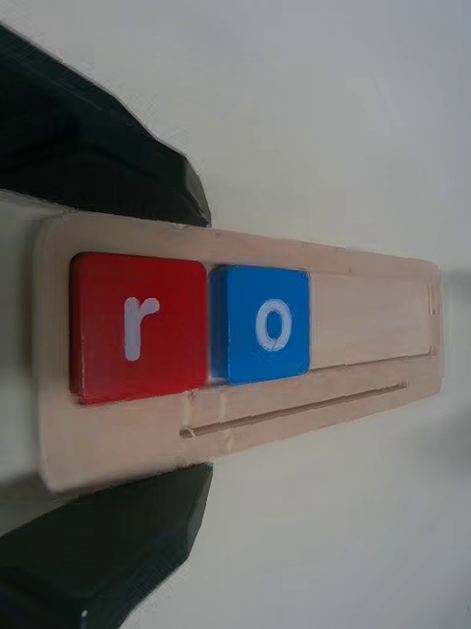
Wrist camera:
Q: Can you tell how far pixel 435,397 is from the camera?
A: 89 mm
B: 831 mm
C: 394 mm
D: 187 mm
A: D
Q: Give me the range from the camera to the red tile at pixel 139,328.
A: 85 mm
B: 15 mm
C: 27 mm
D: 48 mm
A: A
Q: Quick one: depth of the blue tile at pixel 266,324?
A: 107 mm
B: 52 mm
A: A
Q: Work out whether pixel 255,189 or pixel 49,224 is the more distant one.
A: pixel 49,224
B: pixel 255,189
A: B
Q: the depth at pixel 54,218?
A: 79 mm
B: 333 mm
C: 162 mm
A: A
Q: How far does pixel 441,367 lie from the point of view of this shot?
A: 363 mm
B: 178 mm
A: B
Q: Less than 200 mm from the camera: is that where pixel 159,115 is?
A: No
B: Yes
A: B
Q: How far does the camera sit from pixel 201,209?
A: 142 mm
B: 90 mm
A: B
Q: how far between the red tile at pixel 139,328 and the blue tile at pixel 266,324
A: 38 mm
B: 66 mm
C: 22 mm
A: A
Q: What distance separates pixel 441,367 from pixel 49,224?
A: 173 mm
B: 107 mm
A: A
